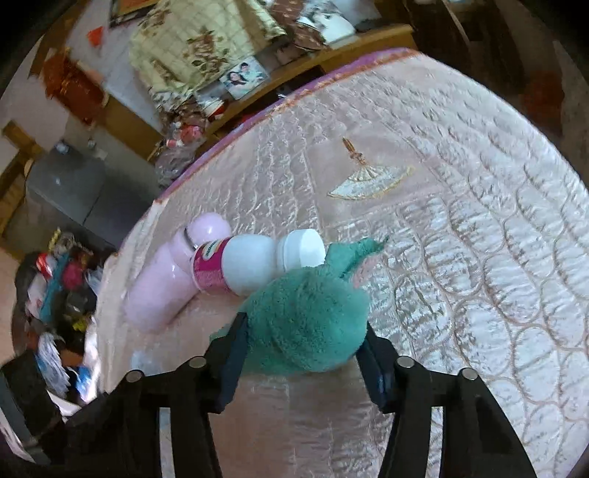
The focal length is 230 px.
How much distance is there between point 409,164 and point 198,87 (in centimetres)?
153.8

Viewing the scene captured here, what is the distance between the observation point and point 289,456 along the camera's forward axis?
0.11 metres

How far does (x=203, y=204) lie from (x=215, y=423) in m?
0.34

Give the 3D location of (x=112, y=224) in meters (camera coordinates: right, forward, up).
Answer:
(-1.488, 1.373, 0.294)

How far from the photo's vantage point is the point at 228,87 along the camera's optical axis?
1.04 m

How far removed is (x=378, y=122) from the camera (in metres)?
0.21

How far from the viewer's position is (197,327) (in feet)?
0.73

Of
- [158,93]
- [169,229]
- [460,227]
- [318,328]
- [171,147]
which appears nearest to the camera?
[318,328]

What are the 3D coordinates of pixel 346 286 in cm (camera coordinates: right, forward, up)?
(2.0, 9.0, -1.0)

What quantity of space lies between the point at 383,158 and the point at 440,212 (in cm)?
8.1

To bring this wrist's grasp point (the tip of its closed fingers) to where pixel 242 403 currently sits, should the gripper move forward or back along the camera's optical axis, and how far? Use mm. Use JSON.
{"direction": "forward", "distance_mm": 21}

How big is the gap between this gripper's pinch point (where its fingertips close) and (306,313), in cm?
4.0

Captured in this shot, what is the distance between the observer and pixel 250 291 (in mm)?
159

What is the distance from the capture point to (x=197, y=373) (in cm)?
6.9

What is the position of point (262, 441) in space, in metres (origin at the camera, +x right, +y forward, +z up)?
(-0.025, 0.125, -0.130)

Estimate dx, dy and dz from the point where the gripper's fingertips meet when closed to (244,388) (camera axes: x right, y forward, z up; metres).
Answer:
(-0.042, 0.026, -0.064)

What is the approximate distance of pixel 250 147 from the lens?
37.2cm

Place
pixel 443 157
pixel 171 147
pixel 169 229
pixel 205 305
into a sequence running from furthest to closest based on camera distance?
pixel 171 147 → pixel 169 229 → pixel 205 305 → pixel 443 157

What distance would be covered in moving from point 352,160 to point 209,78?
56.47 inches

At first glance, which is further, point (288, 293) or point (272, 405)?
point (272, 405)

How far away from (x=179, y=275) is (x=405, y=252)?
20.4 cm

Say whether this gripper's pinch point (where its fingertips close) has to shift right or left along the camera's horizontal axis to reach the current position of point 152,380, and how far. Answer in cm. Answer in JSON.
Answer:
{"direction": "left", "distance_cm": 5.6}

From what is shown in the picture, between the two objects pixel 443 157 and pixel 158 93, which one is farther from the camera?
pixel 158 93

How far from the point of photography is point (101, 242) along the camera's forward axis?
4.078 ft

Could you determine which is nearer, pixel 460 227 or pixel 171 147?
pixel 460 227

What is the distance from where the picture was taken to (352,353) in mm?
93

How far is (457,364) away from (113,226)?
2054mm
